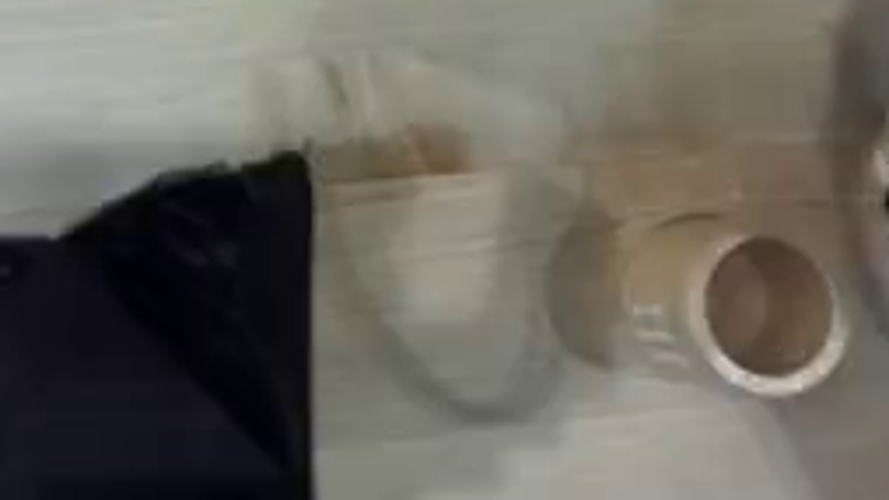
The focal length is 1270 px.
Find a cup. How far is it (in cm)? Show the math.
Pixel: (757, 277)
Edges: (620, 282), (846, 329)
Span in the image = √((846 - 620)² + (329 - 282)²) = 231 px
Real span ≈ 7.5 cm
Depth = focal length × real span / span in the image = 1270 × 7.5 / 231 = 41.2 cm
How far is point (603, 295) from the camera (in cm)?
46.3
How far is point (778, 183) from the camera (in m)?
0.478
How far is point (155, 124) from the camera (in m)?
0.450
